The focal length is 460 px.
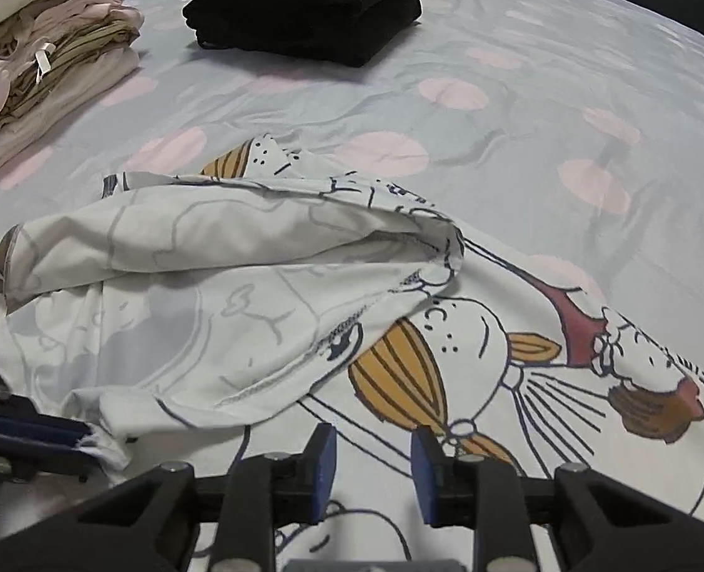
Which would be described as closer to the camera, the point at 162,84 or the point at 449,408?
the point at 449,408

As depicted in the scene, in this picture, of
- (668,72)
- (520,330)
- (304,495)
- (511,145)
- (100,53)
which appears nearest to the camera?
(304,495)

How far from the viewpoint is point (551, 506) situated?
83 mm

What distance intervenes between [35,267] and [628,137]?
1.811 feet

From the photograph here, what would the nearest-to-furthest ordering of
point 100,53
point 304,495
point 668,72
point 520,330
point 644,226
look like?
point 304,495 → point 520,330 → point 644,226 → point 100,53 → point 668,72

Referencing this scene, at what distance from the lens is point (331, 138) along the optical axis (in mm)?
387

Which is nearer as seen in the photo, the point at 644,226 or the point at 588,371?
the point at 588,371

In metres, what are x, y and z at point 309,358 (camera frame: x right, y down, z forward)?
(-0.022, 0.037, 0.240)

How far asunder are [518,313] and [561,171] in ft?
0.606

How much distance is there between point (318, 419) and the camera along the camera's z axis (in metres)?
0.221

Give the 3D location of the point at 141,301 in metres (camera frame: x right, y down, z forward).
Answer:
(-0.126, 0.007, 0.261)

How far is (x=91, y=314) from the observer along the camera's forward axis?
0.834 ft

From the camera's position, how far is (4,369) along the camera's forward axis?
0.681 ft

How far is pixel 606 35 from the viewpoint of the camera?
724mm

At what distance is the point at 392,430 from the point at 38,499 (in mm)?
192

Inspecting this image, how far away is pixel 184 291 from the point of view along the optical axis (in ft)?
0.868

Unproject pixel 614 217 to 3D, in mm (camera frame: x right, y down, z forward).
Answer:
(210, -59, 334)

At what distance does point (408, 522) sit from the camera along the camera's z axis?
0.187m

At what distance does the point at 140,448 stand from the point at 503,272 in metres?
0.223

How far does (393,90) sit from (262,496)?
0.449 metres

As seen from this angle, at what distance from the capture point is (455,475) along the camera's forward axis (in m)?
0.098

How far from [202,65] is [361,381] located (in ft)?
1.521

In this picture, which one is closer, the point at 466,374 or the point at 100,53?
the point at 466,374
